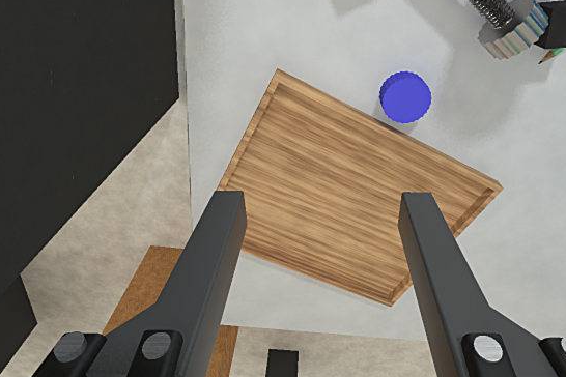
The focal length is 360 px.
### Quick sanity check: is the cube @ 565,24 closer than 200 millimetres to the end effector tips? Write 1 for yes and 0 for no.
0

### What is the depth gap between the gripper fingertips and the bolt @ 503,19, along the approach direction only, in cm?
20.8 centimetres in the pointing direction.

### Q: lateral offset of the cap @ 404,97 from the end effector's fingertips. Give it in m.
Should be 0.074 metres right.

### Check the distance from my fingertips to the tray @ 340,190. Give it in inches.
Around 11.3 inches, I'd say.

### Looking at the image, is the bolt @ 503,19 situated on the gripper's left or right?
Looks like right.

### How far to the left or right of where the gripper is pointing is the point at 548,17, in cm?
It's 17.8 centimetres right.

